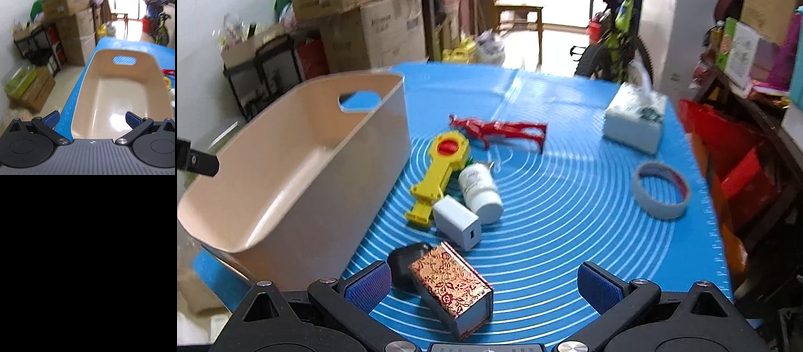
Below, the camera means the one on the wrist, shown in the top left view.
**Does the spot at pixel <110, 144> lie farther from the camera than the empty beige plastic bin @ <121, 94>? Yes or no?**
no

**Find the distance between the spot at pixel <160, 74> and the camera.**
22.1 cm

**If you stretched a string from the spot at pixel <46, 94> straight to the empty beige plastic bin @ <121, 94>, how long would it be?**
77.0 cm

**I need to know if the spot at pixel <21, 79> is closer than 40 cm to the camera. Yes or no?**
no

